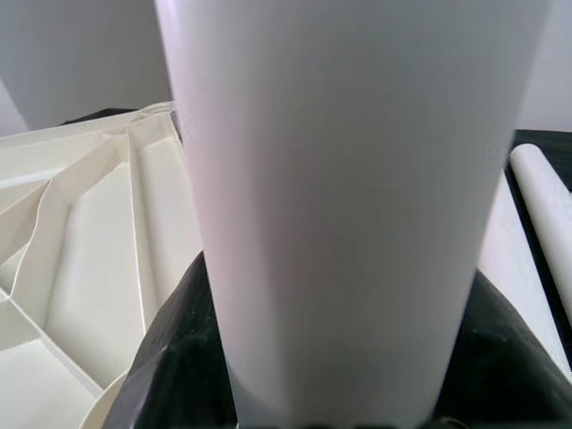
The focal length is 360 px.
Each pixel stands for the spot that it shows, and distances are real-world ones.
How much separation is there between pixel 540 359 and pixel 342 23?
0.058m

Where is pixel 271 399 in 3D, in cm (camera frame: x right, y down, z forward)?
(-0.3, 3.0, 5.7)

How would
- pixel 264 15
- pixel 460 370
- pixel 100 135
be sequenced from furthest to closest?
pixel 100 135, pixel 460 370, pixel 264 15

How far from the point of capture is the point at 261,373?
0.055 m

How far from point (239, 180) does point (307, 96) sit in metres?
0.014

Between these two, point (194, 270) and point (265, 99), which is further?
point (194, 270)

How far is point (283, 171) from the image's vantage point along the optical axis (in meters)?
0.045

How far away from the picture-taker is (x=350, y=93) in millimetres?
41

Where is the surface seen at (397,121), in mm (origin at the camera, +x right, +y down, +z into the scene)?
(13, -10, 42)

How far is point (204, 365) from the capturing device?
5.9 cm

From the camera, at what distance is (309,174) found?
4.5 centimetres

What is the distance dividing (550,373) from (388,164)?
4.3 centimetres

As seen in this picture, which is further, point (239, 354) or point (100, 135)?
point (100, 135)

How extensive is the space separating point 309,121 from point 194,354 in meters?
0.041

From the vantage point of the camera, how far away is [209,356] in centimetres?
5.9

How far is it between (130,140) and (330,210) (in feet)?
1.139

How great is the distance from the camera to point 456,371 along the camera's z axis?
0.061 m

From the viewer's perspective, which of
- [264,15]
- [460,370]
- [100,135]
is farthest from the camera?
[100,135]

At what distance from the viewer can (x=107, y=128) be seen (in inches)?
13.32

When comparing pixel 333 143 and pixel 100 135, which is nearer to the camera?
pixel 333 143

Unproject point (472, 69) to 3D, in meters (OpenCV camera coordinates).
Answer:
(0.021, -0.015, 0.041)

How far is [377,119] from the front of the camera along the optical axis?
0.042 m
